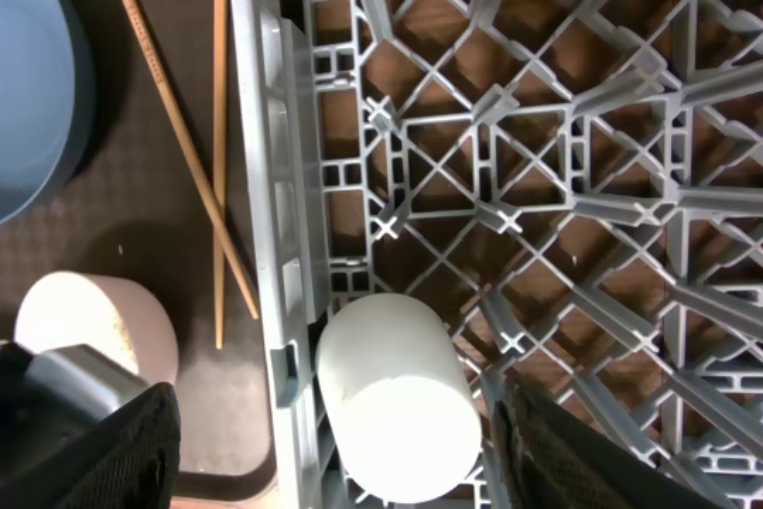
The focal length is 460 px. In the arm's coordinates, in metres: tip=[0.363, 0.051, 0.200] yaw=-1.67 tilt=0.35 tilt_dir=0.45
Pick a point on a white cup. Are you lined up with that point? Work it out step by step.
White cup: at (392, 379)
Where the gripper would land: (390, 268)
Error right in the picture: about 0.010 m
Error up in the picture: about -0.025 m
Picture right, in the arm's axes = (cos(yaw), sin(yaw)) = (cos(-1.67), sin(-1.67)) = (-0.099, -0.995)
Picture up, in the arm's axes = (-sin(yaw), cos(yaw)) = (0.995, -0.099)
Move = error right * picture right + error up * picture up = 0.010 * (-0.099, -0.995) + (-0.025) * (0.995, -0.099) = (-0.026, -0.007) m
Goal = tip + move = (0.363, 0.051) + (-0.026, -0.007) = (0.337, 0.044) m
Distance to move = sqrt((-0.026)^2 + (-0.007)^2) = 0.027 m
Lined up (within 0.02 m)? 0.027 >= 0.02, so no
